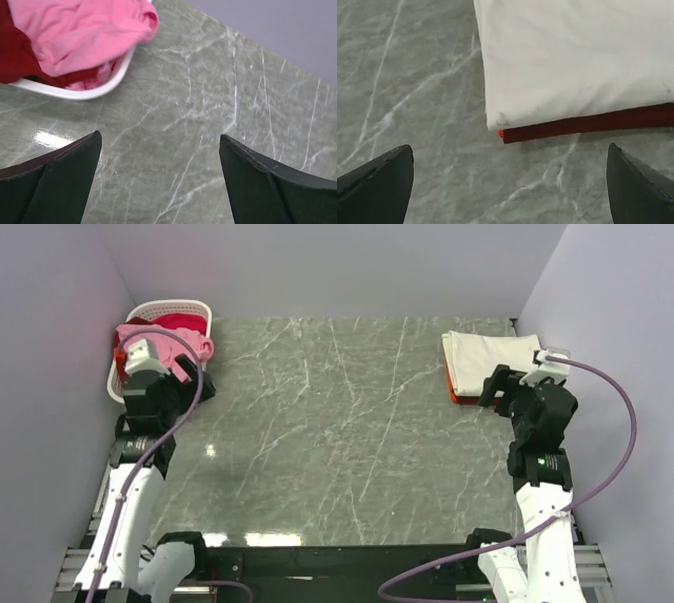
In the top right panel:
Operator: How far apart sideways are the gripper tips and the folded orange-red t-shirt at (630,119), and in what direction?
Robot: 4.6 inches to the right.
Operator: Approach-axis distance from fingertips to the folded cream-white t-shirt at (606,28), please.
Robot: About 9.7 inches.
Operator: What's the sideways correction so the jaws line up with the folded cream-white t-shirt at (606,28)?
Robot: 3.7 inches to the right.
